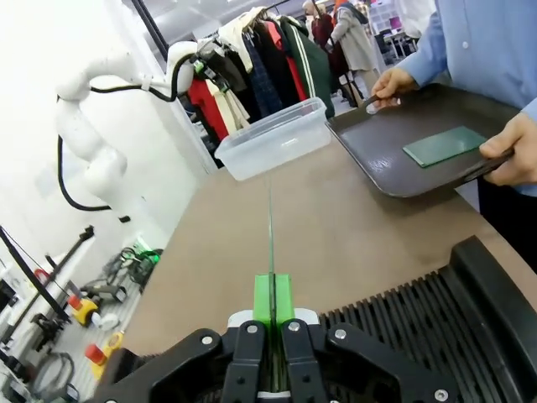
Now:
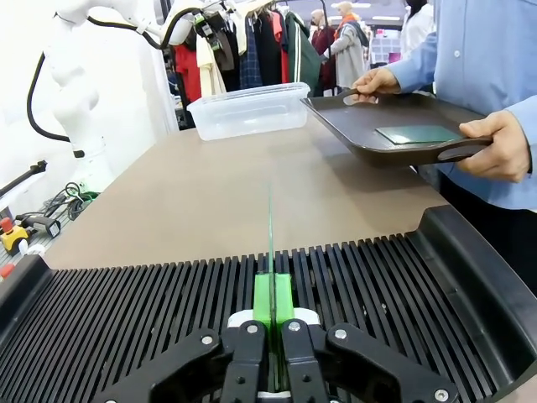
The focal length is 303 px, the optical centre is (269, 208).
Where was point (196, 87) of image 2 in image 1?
[217, 115]
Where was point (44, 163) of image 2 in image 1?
[91, 228]
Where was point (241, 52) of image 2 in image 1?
[248, 70]
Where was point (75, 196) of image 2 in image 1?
[133, 259]
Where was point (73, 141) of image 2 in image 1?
[114, 208]
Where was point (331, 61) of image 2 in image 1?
[336, 48]
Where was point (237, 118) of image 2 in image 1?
[263, 154]
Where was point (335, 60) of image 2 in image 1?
[340, 46]
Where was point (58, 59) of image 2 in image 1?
[76, 137]
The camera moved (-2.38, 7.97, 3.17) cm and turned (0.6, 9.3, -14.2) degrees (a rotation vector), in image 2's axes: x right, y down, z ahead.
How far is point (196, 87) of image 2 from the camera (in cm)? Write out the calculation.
Same point in image 1: (217, 115)
Lens distortion: too large to triangulate
Depth by eye ≈ 197.5 cm
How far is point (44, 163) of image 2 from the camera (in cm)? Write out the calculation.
Same point in image 1: (91, 228)
Lens distortion: too large to triangulate
Depth by eye ≈ 116.9 cm
